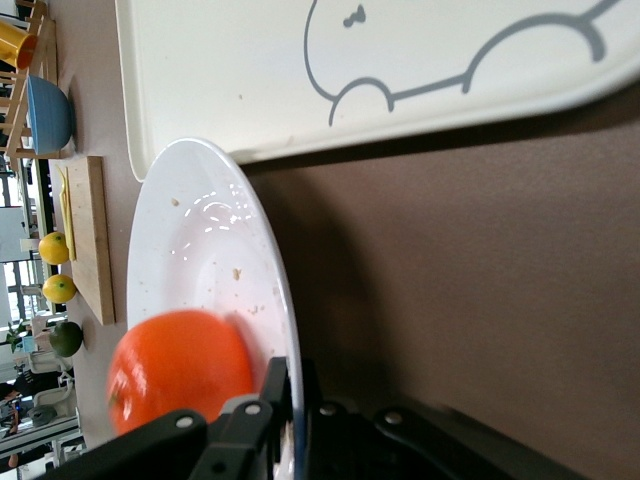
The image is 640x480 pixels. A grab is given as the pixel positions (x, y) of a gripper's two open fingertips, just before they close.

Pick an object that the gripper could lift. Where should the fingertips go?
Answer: [[333, 110], [336, 178]]

